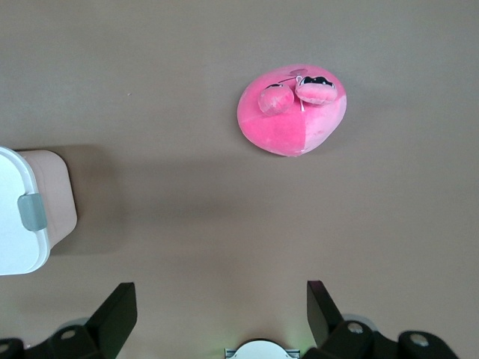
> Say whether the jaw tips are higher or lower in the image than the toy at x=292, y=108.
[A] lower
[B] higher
A
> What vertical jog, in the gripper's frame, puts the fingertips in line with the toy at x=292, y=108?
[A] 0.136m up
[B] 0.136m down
A
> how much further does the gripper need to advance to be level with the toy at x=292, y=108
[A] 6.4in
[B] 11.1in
B
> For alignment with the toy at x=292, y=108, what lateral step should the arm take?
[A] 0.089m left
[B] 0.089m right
B
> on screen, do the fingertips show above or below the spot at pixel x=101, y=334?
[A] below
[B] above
B
